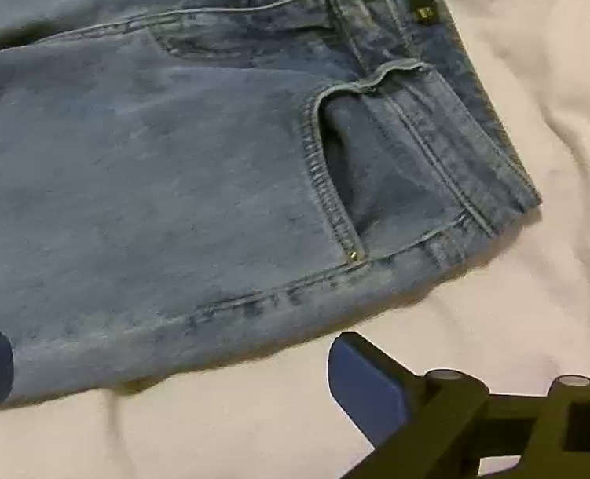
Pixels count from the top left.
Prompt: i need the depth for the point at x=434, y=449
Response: 7.5 cm

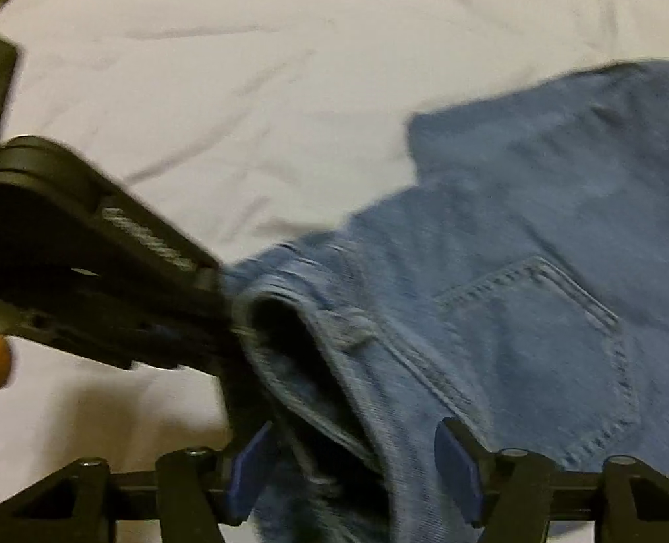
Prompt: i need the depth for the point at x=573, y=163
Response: 28.4 cm

